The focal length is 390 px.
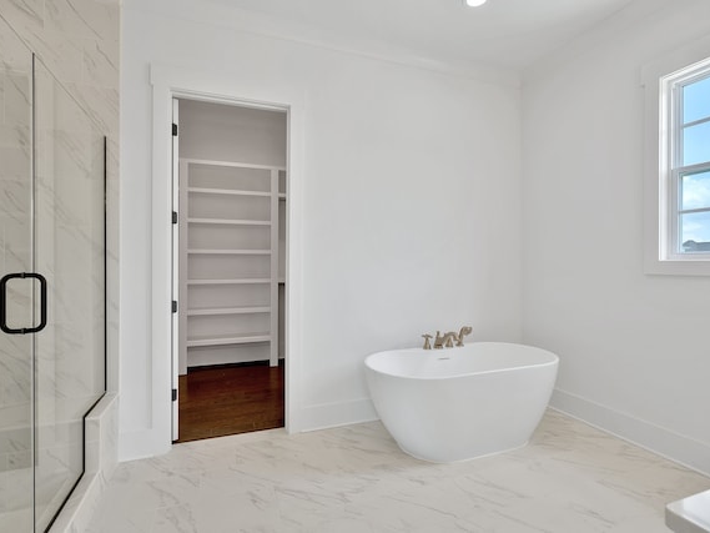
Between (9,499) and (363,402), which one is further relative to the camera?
(363,402)

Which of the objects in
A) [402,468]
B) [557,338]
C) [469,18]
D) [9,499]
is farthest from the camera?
[557,338]

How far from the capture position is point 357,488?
1.96 meters

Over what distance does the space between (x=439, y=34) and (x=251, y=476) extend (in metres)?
3.02

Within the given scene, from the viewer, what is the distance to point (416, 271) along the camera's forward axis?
297 cm

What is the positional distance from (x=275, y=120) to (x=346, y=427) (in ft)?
10.4

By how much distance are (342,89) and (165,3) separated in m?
1.16

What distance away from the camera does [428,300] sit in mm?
3003

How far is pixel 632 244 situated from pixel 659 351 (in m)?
0.67

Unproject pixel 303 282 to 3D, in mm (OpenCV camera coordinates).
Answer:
(-345, 109, 2648)

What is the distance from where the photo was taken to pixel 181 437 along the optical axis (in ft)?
8.22

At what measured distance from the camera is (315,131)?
8.79 ft

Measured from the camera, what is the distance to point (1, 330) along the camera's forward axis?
1576 mm

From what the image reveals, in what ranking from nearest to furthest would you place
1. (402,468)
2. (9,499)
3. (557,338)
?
(9,499)
(402,468)
(557,338)

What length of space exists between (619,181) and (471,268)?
1.15 meters

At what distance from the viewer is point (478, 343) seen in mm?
2927

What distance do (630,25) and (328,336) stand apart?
277 cm

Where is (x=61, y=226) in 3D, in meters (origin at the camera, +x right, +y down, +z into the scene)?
(-1.51, -0.21, 2.03)

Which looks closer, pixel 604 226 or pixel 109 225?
pixel 109 225

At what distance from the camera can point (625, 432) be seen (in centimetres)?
249

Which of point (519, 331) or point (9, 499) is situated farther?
point (519, 331)

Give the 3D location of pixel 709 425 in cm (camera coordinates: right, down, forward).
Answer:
(188, 84, 209)

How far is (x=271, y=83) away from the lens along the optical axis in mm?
2554
